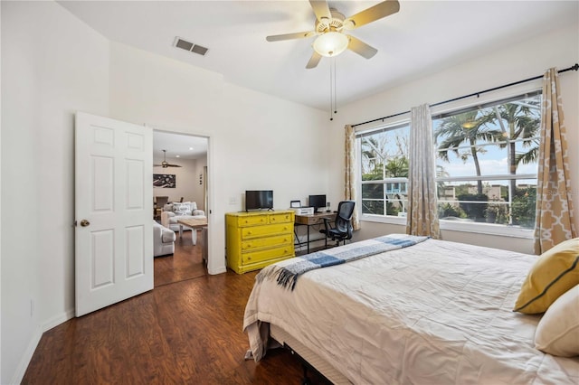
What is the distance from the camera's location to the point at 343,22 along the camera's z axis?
2053 millimetres

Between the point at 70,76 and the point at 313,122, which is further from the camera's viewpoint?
the point at 313,122

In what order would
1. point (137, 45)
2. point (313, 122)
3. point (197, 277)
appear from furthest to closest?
point (313, 122)
point (197, 277)
point (137, 45)

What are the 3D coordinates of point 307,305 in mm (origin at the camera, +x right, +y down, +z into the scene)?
(99, 635, 1331)

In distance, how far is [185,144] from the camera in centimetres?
675

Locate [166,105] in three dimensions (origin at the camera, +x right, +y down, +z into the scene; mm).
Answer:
(-1589, -1123, 3062)

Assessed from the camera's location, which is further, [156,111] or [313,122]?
[313,122]

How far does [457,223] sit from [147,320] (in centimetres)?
385

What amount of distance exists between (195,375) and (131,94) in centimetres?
296

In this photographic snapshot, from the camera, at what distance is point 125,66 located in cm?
276

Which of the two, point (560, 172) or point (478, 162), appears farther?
point (478, 162)

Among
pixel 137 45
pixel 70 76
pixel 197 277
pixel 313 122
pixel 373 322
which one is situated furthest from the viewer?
pixel 313 122

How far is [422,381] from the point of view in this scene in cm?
85

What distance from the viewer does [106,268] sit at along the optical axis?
2.49 meters

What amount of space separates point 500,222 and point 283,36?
3356 mm

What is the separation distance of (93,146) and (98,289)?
1.45m

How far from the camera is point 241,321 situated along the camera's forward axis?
2.20m

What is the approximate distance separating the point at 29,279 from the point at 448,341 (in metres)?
2.72

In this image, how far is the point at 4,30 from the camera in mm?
1459

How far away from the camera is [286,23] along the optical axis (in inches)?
93.9

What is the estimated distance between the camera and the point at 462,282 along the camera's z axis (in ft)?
4.58

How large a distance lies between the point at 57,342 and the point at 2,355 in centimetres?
70

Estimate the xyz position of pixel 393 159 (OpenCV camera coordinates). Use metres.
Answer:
(1.81, -0.58, 4.16)
